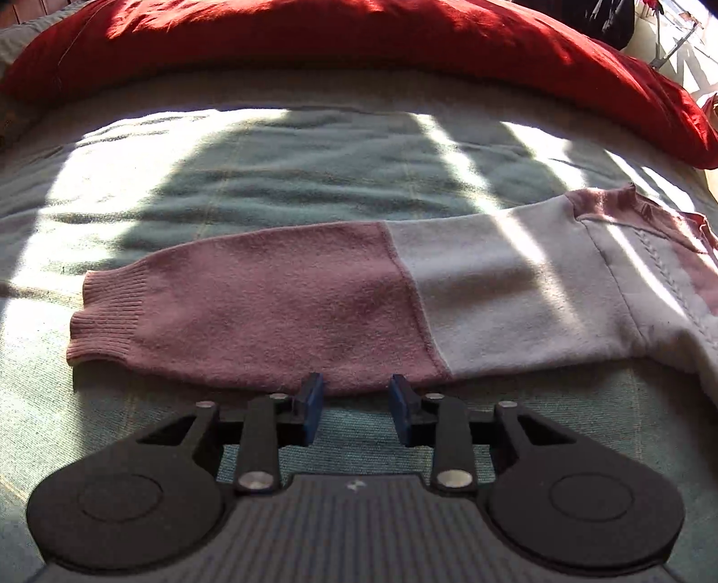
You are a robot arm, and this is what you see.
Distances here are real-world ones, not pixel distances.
The straight-line distance between the spot at (248, 373) and the spot at (521, 398) is 152 millimetres.
The camera sees the spot at (521, 398) at a depth of 172 millimetres.
The spot at (121, 95) and the spot at (614, 202) are 719 millimetres apart.
The depth of the spot at (248, 373) is 160 millimetres.
The picture puts the spot at (205, 81) at a depth of 386 millimetres.
Out of the spot at (481, 204) and the spot at (495, 94), closest to the camera is the spot at (481, 204).
The distance from the camera to the spot at (121, 95) is 378 millimetres.
Relative to the camera, the spot at (614, 202) sits at a depth of 289 millimetres.
